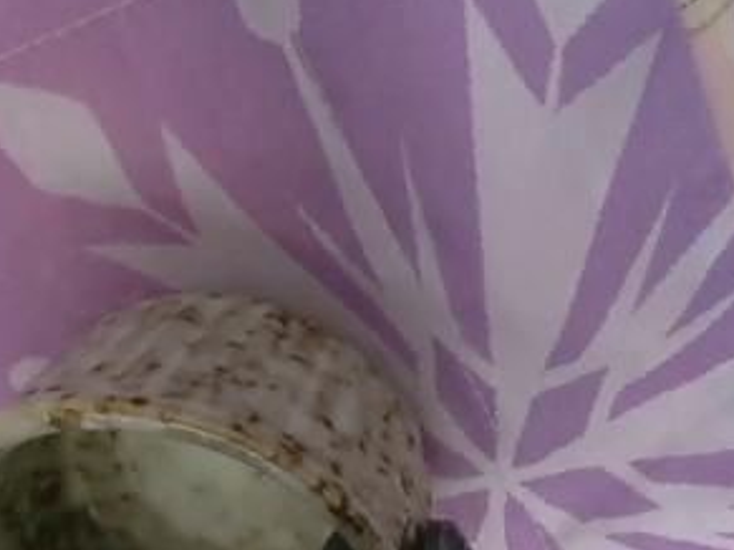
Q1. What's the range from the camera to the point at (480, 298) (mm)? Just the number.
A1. 147

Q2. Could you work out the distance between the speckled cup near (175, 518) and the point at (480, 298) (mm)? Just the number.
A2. 60

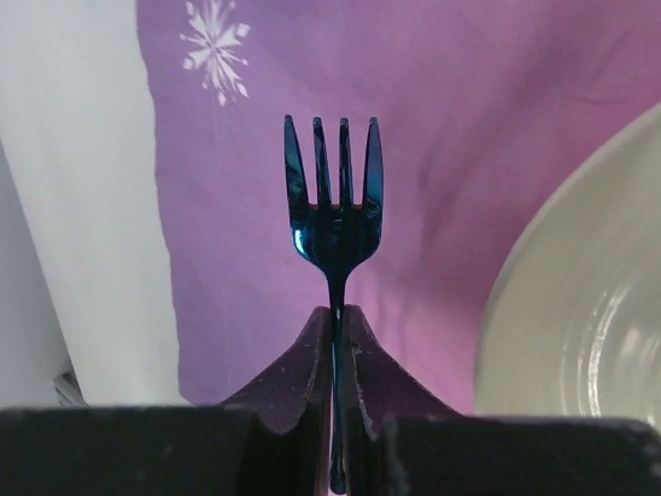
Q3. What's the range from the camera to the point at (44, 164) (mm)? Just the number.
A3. 347

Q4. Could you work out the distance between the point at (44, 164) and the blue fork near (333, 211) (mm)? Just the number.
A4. 310

